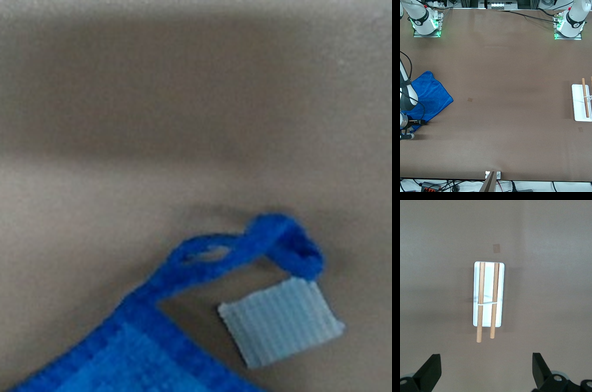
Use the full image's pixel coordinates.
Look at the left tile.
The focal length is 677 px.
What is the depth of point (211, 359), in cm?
14.4
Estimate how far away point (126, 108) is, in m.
0.140
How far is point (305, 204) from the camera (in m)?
0.142
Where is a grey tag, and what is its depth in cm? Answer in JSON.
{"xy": [281, 321], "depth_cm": 14.8}
